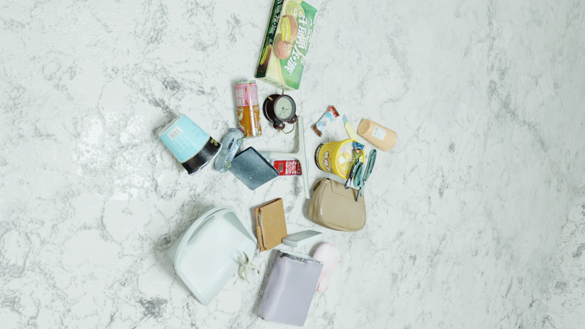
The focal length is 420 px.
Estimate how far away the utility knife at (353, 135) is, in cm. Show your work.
Edges: (344, 114), (359, 157)
Actual size across the view ≈ 14.8 cm
Apparent size = √((359 - 344)² + (157 - 114)²) = 46 px
Distance = focal length × actual size / apparent size = 420 × 14.8 / 46 = 135.1 cm
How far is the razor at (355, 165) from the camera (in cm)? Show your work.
Edges: (357, 141), (348, 188)
Actual size across the view ≈ 13.8 cm
Apparent size = √((357 - 348)² + (188 - 141)²) = 48 px
Distance = focal length × actual size / apparent size = 420 × 13.8 / 48 = 120.8 cm
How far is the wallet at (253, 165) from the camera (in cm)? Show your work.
Edges: (236, 154), (266, 183)
Actual size across the view ≈ 10.9 cm
Apparent size = √((266 - 236)² + (183 - 154)²) = 42 px
Distance = focal length × actual size / apparent size = 420 × 10.9 / 42 = 109.0 cm
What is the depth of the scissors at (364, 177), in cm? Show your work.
Edges: (374, 149), (355, 200)
Actual size across the view ≈ 16.4 cm
Apparent size = √((374 - 355)² + (200 - 149)²) = 54 px
Distance = focal length × actual size / apparent size = 420 × 16.4 / 54 = 127.6 cm
